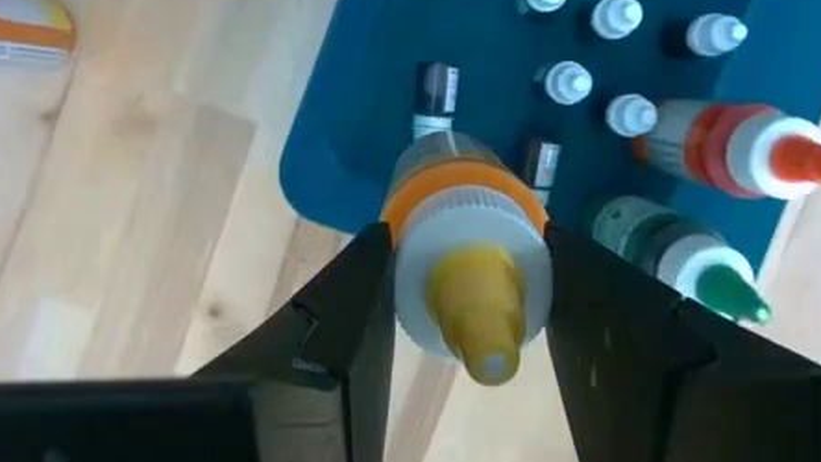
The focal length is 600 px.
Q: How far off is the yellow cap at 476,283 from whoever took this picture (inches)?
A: The camera is 3.6 inches from the yellow cap at 476,283.
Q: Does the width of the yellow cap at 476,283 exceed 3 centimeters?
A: no
